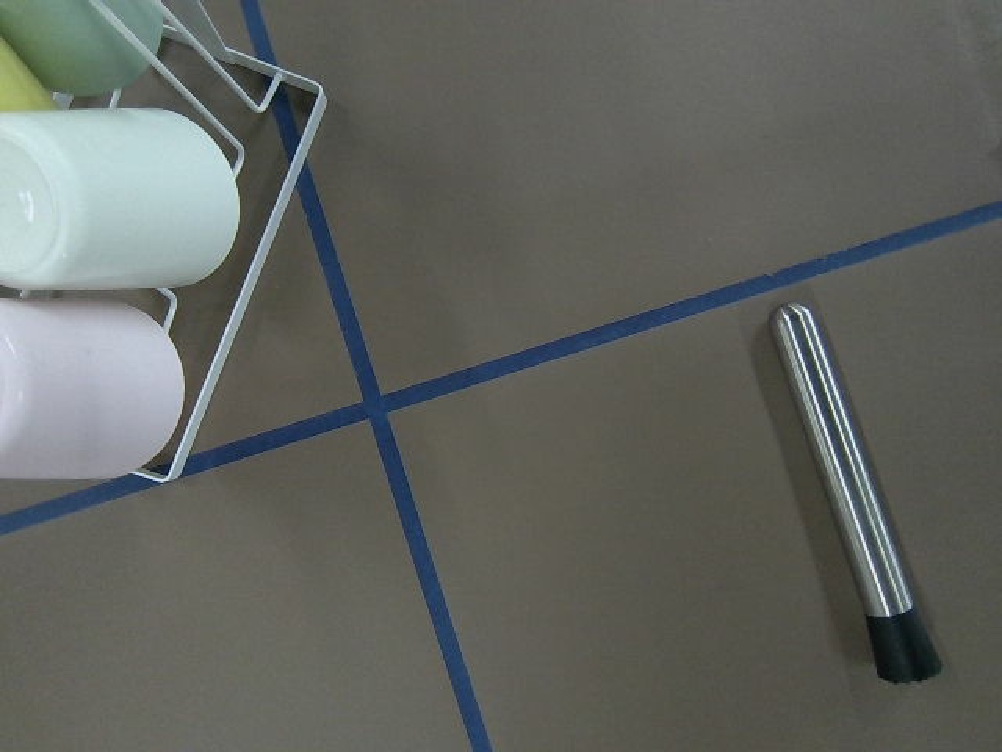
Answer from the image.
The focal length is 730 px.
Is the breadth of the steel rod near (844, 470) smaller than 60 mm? yes
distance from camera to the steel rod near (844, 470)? ~398 mm
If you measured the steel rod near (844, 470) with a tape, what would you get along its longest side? ~213 mm
